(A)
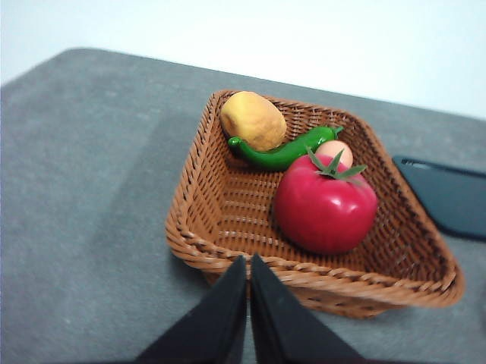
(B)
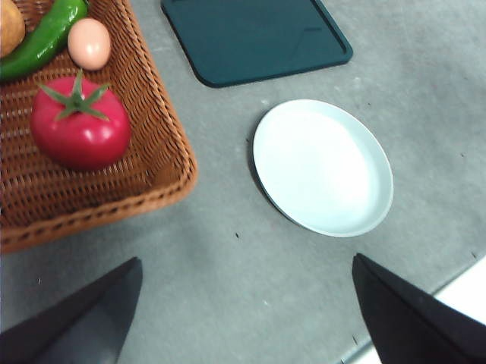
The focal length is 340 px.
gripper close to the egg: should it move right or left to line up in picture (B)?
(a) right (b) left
b
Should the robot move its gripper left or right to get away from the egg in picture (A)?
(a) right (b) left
b
